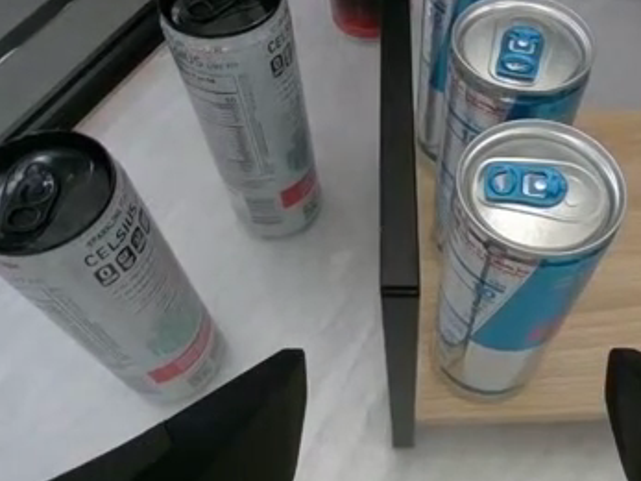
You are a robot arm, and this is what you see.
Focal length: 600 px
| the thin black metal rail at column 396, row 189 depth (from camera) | 18.1 centimeters. |
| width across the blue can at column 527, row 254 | 5.0 centimeters. |
